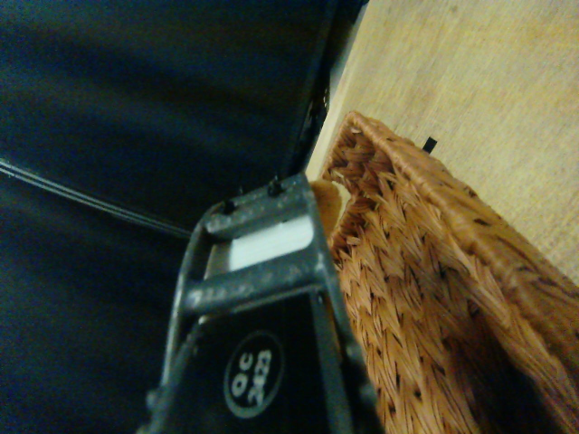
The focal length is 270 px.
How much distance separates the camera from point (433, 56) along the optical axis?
0.228 m

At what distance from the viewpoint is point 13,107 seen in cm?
46.0

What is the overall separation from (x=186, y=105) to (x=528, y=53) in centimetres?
46.5

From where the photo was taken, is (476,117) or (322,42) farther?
(322,42)

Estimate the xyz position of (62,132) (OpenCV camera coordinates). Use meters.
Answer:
(-0.394, -0.124, 0.476)

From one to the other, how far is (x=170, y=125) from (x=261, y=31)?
0.791 ft

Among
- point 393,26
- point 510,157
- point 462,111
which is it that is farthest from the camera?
point 393,26

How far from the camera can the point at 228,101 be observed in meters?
0.476

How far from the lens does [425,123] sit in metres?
0.219

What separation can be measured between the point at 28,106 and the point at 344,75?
1.942 feet

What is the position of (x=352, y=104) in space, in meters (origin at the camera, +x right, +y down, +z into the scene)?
(0.132, -0.145, 0.389)

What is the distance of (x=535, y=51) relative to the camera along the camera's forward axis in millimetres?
138

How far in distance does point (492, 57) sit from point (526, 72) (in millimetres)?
35

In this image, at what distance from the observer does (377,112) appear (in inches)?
12.01

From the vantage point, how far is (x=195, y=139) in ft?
1.623

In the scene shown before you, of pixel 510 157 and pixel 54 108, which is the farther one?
pixel 54 108

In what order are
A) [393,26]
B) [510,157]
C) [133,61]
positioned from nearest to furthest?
[510,157], [393,26], [133,61]

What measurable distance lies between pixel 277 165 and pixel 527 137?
0.414 m

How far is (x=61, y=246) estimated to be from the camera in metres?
0.516

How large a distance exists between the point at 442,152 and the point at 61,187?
64.5cm

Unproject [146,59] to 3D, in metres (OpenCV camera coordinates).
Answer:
(-0.219, -0.247, 0.445)

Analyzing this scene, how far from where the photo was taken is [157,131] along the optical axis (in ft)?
1.589
